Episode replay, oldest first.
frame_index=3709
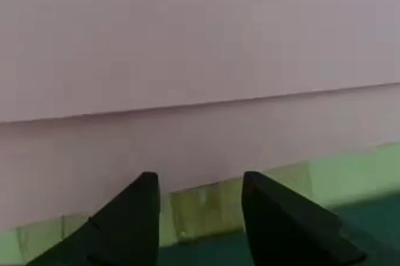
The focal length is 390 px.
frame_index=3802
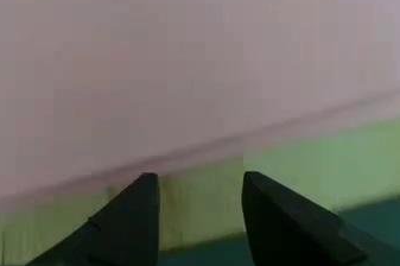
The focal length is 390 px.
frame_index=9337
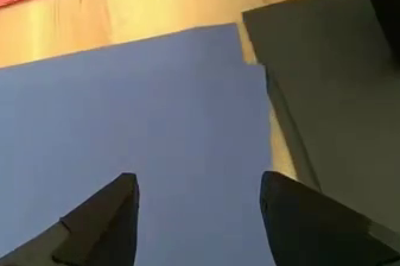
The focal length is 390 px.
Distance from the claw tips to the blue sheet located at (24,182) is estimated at 3.9 inches.
